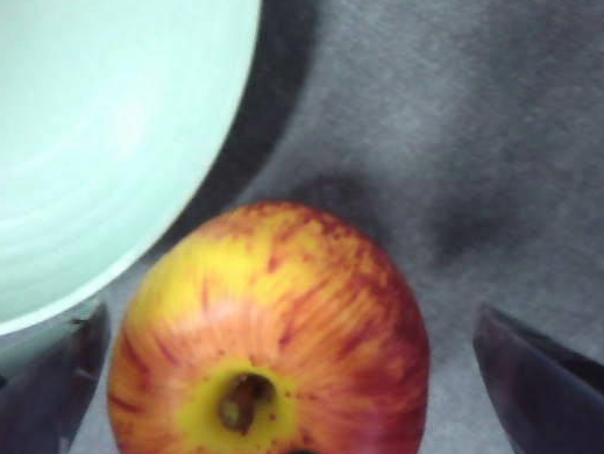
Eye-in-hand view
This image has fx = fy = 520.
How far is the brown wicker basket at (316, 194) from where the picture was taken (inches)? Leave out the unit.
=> brown wicker basket not found
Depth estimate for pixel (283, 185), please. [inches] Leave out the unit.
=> 6.2
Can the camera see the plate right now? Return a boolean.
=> true
